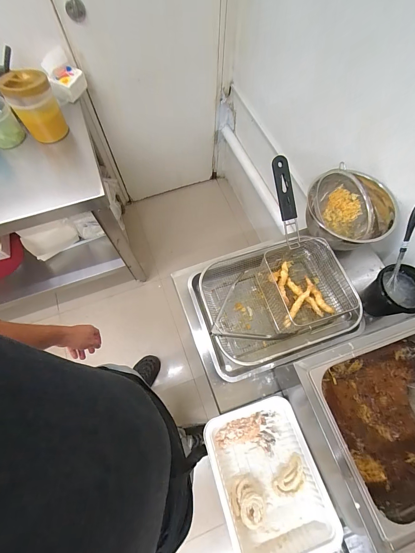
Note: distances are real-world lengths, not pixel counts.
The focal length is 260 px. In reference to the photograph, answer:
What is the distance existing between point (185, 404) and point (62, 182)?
1159 mm

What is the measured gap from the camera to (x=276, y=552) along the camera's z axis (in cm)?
49.1

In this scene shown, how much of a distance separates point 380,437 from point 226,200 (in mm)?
1610

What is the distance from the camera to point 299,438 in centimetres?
54.6

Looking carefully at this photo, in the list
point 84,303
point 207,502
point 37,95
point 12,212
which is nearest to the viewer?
point 37,95

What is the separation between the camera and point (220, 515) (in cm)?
117.7

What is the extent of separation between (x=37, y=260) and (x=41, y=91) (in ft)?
2.63

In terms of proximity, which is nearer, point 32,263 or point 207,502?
point 207,502

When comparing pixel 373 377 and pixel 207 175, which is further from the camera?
pixel 207 175

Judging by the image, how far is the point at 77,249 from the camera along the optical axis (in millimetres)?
1462

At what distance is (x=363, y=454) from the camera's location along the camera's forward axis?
1.619 ft

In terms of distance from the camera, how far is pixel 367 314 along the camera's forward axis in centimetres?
69.3

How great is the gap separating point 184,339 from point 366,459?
104.1 cm

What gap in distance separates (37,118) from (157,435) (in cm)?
105.4

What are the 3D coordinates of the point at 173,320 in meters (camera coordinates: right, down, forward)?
(-0.196, 0.253, 1.508)

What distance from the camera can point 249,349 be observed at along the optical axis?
2.185ft

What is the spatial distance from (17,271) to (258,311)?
1335 millimetres

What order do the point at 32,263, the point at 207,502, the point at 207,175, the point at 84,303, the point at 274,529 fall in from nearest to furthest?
the point at 274,529 → the point at 207,502 → the point at 32,263 → the point at 84,303 → the point at 207,175

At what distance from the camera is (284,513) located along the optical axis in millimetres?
527

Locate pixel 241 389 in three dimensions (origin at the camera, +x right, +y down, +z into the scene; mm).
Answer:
(83, 275, 642)

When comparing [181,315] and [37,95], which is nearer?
[37,95]

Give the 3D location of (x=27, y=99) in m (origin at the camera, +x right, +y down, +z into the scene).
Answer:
(-0.584, -0.574, 0.855)

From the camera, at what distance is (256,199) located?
179.6 centimetres
